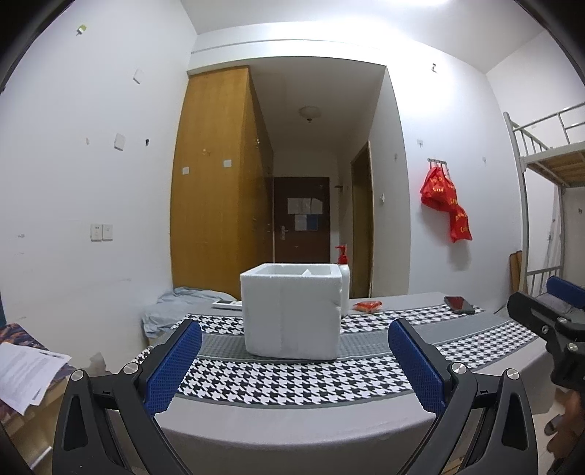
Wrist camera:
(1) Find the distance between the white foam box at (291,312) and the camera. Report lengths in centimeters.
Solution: Approximately 38.1 cm.
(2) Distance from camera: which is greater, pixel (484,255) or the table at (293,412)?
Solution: Pixel (484,255), I'd say.
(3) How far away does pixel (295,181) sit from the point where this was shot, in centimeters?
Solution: It's roughly 408.7 cm from the lens.
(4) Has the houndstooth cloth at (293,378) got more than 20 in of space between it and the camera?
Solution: no
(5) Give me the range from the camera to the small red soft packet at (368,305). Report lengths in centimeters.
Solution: That's 63.7 cm.
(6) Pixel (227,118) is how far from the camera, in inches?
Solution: Depth: 60.3 in.
